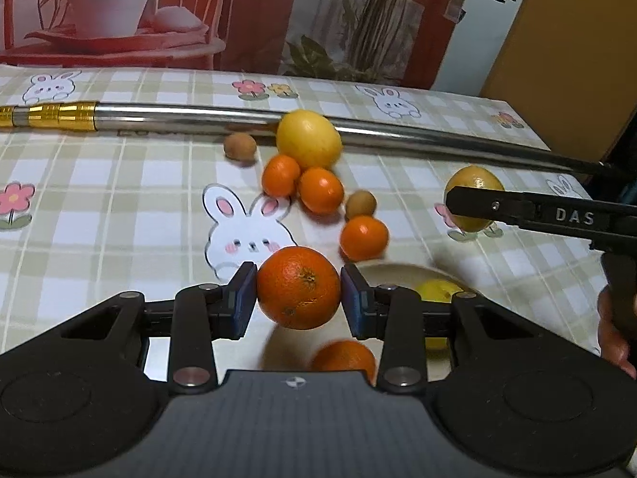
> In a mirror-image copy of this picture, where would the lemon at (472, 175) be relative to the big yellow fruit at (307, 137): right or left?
left
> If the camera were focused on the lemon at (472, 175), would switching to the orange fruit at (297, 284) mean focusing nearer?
yes
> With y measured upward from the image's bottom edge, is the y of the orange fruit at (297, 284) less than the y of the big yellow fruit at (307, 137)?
yes
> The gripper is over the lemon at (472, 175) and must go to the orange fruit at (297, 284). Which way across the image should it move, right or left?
left
